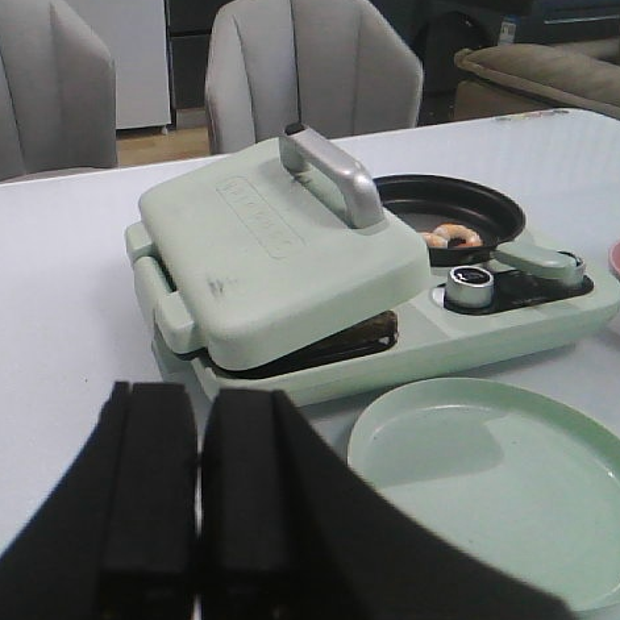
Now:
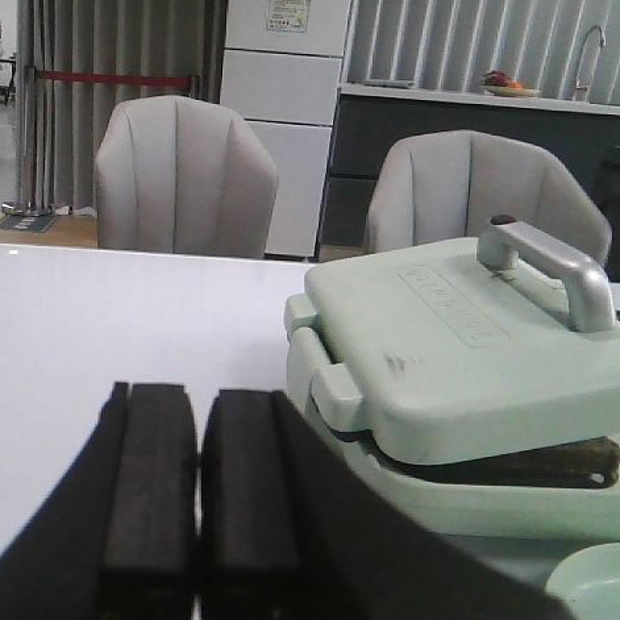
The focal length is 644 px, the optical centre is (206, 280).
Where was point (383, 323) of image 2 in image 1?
[206, 246]
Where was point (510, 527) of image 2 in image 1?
[323, 395]
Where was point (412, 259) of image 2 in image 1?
[229, 171]
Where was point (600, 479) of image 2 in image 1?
[386, 341]
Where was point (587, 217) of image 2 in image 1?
[401, 58]
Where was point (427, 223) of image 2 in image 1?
[262, 88]
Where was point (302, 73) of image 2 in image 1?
out of view
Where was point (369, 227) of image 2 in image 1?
[208, 103]
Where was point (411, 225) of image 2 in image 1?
[248, 94]
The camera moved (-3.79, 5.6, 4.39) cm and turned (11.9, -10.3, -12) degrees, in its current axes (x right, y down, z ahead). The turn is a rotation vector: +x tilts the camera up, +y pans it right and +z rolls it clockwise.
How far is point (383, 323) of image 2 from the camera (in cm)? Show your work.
Match in image 1: (206, 246)
Lens distortion: small
Without the rotation = (206, 246) rotated by (-11.9, 10.3, 12) degrees = (316, 394)
Shift in y = 394 - 323 = 71 px
Pixels from centre = 394 - 280 = 114 px
Depth = (focal length × move down - pixels from centre × move ahead) / shift = (644 × 5.6 - 114 × 4.39) / 71 = (3606.4 - 500.46) / 71 = 3105.94 / 71 = 43.7 cm
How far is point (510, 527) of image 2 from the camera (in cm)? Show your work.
Match in image 1: (323, 395)
Lens distortion: small
Without the rotation = (323, 395) rotated by (-11.9, 10.3, 12) degrees = (415, 588)
Shift in x = 415 - 510 = -95 px
Pixels from centre = 415 - 206 = 209 px
Depth = (focal length × move right - pixels from centre × move ahead) / shift = (644 × (-3.79) - 209 × 4.39) / (-95) = (-2440.76 - 917.51) / (-95) = -3358.27 / (-95) = 35.4 cm
